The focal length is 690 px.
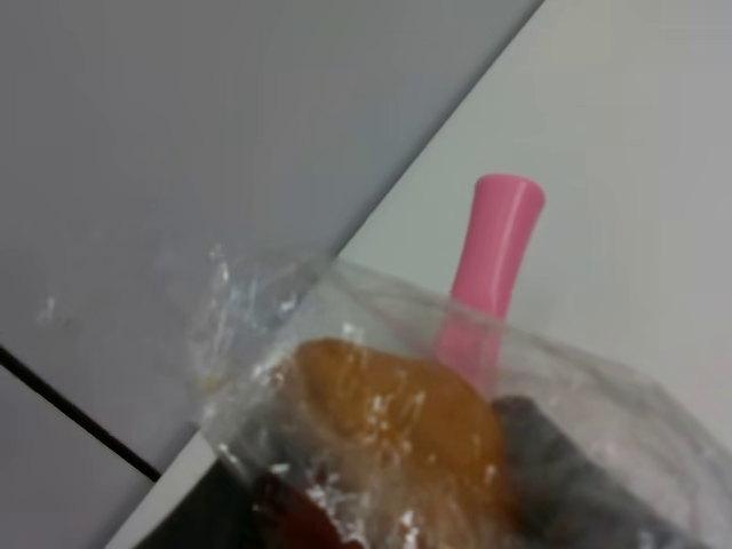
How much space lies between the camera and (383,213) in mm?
272

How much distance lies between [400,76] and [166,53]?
0.120 m

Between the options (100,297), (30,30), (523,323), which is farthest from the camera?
(523,323)

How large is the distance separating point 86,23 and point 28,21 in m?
0.013

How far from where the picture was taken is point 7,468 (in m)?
0.173

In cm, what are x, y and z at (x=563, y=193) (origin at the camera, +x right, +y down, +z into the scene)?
(7.3, -3.2, 26.5)

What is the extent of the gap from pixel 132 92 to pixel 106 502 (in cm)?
12.1

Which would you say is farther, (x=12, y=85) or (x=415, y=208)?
(x=415, y=208)

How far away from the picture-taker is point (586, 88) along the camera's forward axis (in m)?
0.300

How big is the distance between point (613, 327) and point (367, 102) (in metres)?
0.117

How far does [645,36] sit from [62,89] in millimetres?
262

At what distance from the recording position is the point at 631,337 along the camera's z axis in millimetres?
222

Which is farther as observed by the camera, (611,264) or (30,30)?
(611,264)

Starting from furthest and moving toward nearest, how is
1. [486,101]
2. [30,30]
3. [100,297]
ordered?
[486,101] > [100,297] > [30,30]

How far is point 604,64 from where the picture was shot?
12.14 inches

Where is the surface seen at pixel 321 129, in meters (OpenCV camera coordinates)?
(-0.017, -0.050, 0.234)

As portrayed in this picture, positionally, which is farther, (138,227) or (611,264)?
(611,264)

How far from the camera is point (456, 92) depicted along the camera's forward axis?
31.4cm

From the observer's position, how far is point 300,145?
0.227 meters

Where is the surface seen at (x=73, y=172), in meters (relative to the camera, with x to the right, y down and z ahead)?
(-0.068, -0.024, 0.158)

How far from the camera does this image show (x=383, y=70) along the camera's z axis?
256mm

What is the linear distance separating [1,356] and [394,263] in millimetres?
134

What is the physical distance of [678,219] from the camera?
250mm
